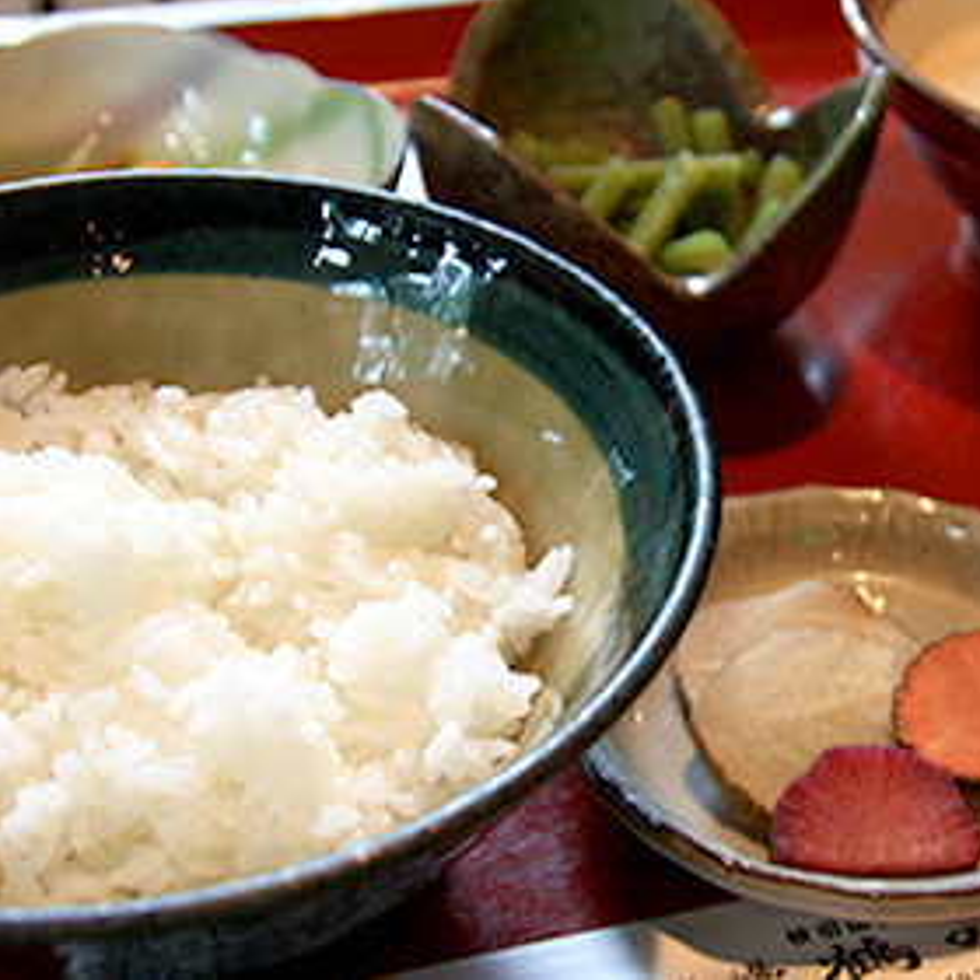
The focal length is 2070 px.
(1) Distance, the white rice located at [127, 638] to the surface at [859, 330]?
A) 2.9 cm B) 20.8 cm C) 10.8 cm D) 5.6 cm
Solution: B
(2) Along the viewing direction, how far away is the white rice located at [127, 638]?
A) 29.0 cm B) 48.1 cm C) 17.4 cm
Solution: A
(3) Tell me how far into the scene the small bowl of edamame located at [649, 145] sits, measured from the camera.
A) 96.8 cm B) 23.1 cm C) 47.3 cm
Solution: C
